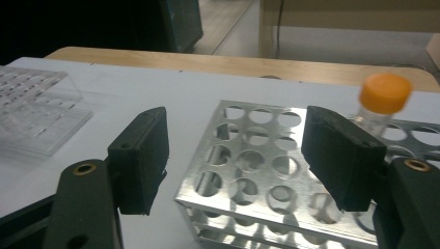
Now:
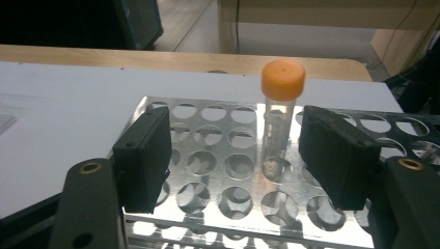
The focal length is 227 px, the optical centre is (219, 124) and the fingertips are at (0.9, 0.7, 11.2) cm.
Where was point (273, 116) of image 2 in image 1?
[368, 126]
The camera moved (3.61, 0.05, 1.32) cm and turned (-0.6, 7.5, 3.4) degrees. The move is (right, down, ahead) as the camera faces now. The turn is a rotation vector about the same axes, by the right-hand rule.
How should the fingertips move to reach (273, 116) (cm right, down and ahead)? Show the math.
Same point in image 1: (368, 126)
Lens distortion: small
Without the rotation = (368, 126) rotated by (0.6, -7.5, -3.4) degrees = (328, 116)
Parallax in x = 328 - 273 = 55 px
Pixels from centre = 328 - 219 = 109 px
Depth = (focal length · move right - pixels from centre · move ahead) / parallax = (227 · 3.61 - 109 · 1.32) / 55 = (819.47 - 143.88) / 55 = 675.59 / 55 = 12.3 cm
Right of the camera = (x - centre x) · depth / focal length = (273 - 219) · 12.3 / 227 = 2.9 cm
Down from the camera = (y - centre y) · depth / focal length = (116 - 124) · 12.3 / 227 = -0.4 cm
Offset = (right, down, depth) - fingertips = (2.9, -0.4, 12.3) - (0.9, 0.7, 11.2) = (2.0, -1.1, 1.1) cm
Between the fingers? maybe
